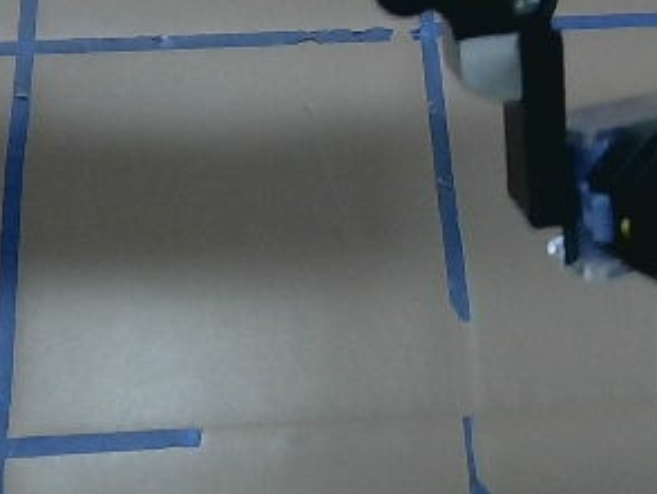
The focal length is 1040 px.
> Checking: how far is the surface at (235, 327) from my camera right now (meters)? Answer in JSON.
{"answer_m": 0.545}
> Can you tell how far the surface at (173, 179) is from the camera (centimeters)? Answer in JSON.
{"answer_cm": 58.2}
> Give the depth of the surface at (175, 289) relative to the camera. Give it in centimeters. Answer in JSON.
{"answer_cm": 55.4}
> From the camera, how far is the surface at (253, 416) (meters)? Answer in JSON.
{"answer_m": 0.524}
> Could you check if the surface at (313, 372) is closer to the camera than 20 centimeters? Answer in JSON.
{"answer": false}
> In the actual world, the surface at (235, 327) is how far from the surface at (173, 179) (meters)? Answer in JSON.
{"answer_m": 0.096}
